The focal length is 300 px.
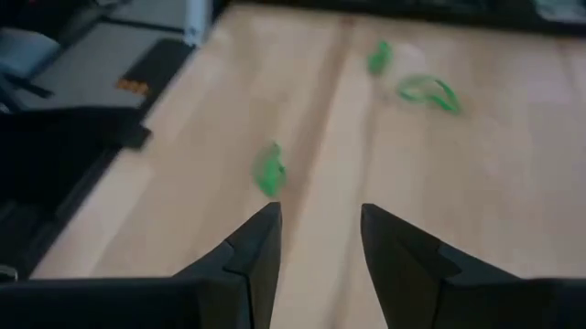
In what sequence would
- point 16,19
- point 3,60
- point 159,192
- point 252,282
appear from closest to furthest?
point 252,282, point 159,192, point 3,60, point 16,19

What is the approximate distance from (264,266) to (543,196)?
0.266 metres

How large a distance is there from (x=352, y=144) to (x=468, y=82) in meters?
0.157

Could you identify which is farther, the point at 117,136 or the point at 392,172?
the point at 117,136

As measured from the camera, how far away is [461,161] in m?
0.262

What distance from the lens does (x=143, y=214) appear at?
0.797ft

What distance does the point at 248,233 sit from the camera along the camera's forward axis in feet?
0.259

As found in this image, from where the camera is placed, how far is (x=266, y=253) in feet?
0.260

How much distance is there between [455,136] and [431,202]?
7.9 centimetres

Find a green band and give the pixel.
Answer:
[270, 172]

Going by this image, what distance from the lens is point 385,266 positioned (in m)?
0.084

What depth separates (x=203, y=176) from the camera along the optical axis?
0.262m

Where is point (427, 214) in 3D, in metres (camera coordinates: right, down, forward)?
(0.104, 0.039, 0.235)

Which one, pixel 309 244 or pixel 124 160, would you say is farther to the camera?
pixel 124 160

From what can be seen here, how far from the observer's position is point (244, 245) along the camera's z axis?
2.83 inches

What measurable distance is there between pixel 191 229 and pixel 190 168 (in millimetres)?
60

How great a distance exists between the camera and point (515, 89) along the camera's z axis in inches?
12.24

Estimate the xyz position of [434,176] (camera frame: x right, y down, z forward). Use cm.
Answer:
(11.9, 1.0, 25.4)
